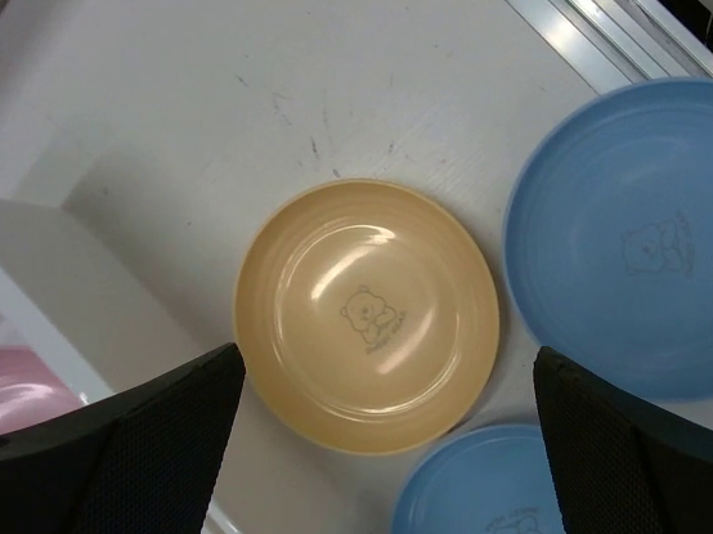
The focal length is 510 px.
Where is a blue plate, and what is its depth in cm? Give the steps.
Pixel: (660, 237)
Opposite edges: (661, 81), (661, 399)
Span in the image = 399 − 81 = 318 px
True span ≈ 19.6 cm
Distance = focal length × true span ÷ span in the image = 510 × 19.6 ÷ 318 = 31.4 cm
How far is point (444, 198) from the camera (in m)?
0.361
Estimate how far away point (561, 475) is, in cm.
12.2
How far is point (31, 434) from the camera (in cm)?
7.9
